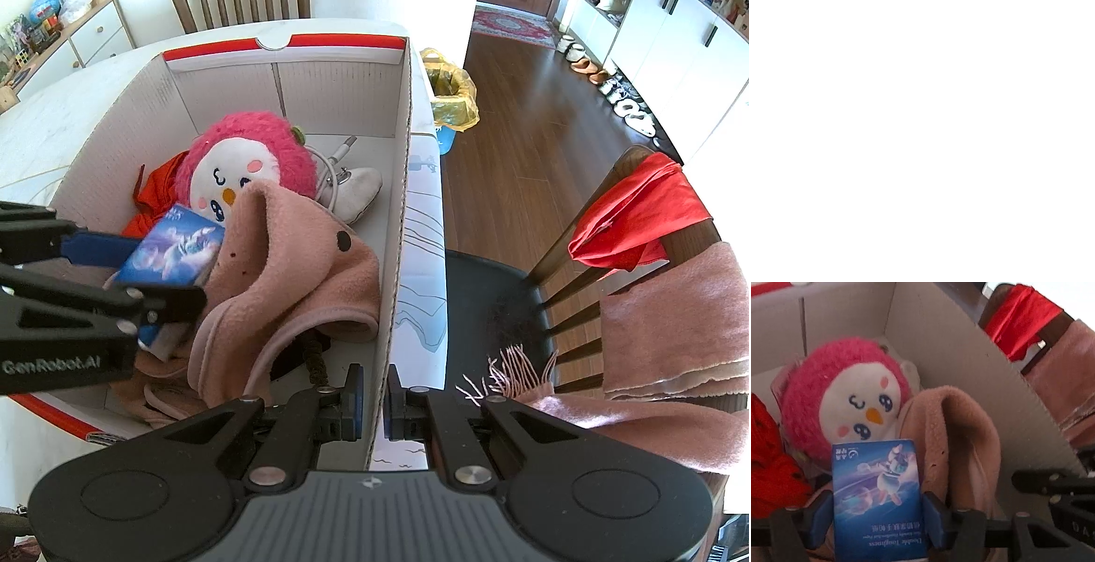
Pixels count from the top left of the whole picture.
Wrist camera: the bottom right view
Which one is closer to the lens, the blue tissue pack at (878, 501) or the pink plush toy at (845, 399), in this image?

blue tissue pack

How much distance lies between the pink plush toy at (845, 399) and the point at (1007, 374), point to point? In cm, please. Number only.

11.6

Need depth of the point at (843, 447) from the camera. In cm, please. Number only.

15.1

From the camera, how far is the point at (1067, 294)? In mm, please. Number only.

1366

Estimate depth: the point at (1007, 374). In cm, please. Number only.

19.4

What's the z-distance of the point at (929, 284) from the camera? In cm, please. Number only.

22.5

